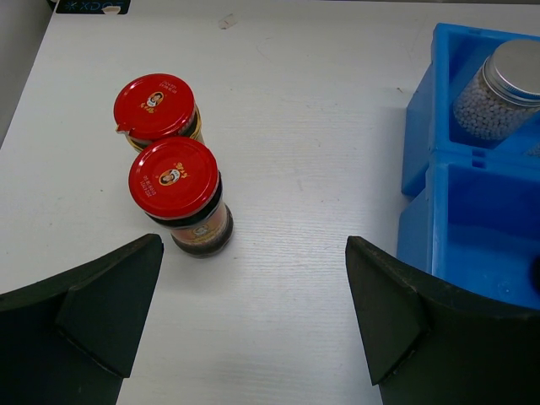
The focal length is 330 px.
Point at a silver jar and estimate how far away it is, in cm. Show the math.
Position in the image: (499, 99)
Edges: (482, 65), (531, 115)
Span in the image = √((531 − 482)² + (115 − 65)²) = 70 px
Real span ≈ 5.5 cm
Distance from the camera = focal length × real span ÷ span in the image = 330 × 5.5 ÷ 70 = 25.9 cm
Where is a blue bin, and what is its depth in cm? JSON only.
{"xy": [460, 48], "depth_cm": 33.6}
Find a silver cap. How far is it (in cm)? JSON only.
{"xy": [510, 71], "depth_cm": 25.1}
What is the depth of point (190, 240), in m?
0.303
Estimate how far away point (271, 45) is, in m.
0.467
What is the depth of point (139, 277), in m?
0.127
